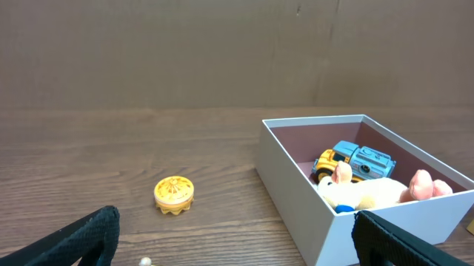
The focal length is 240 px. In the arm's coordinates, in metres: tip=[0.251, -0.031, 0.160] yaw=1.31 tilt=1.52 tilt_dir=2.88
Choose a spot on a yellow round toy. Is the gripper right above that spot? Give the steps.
Yellow round toy: at (175, 188)
Going straight down, the gripper lands: below the image
Gap right in the image ≈ -0.071 m
Gap up in the image ≈ 0.177 m
Image right, in the arm's axes = (cos(yaw), sin(yaw)) = (cos(1.31), sin(1.31)) = (0.258, 0.966)
Image up, in the arm's axes = (-sin(yaw), cos(yaw)) = (-0.966, 0.258)
Move = gap right × image right + gap up × image up = -0.071 × (0.258, 0.966) + 0.177 × (-0.966, 0.258) = (-0.189, -0.023) m
Goal = tip + move = (0.251, -0.031) + (-0.189, -0.023) = (0.062, -0.054) m
Distance to move = √((-0.189)² + (-0.023)²) = 0.190 m
Lined up (within 0.02 m)? 0.190 ≥ 0.02, so no
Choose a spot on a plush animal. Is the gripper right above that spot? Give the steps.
Plush animal: at (375, 193)
Going straight down, the gripper lands: below the image
Gap right in the image ≈ 0.177 m
Gap up in the image ≈ 0.152 m
Image right, in the arm's axes = (cos(yaw), sin(yaw)) = (cos(1.31), sin(1.31)) = (0.258, 0.966)
Image up, in the arm's axes = (-sin(yaw), cos(yaw)) = (-0.966, 0.258)
Move = gap right × image right + gap up × image up = 0.177 × (0.258, 0.966) + 0.152 × (-0.966, 0.258) = (-0.101, 0.210) m
Goal = tip + move = (0.251, -0.031) + (-0.101, 0.210) = (0.150, 0.179) m
Distance to move = √((-0.101)² + 0.210²) = 0.233 m
Lined up (within 0.02 m)? 0.233 ≥ 0.02, so no
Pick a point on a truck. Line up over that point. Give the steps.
Truck: at (372, 163)
Going straight down, the gripper lands: below the image
Gap right in the image ≈ 0.195 m
Gap up in the image ≈ 0.204 m
Image right, in the arm's axes = (cos(yaw), sin(yaw)) = (cos(1.31), sin(1.31)) = (0.258, 0.966)
Image up, in the arm's axes = (-sin(yaw), cos(yaw)) = (-0.966, 0.258)
Move = gap right × image right + gap up × image up = 0.195 × (0.258, 0.966) + 0.204 × (-0.966, 0.258) = (-0.147, 0.241) m
Goal = tip + move = (0.251, -0.031) + (-0.147, 0.241) = (0.104, 0.210) m
Distance to move = √((-0.147)² + 0.241²) = 0.282 m
Lined up to begin with (within 0.02 m)? 0.282 ≥ 0.02, so no
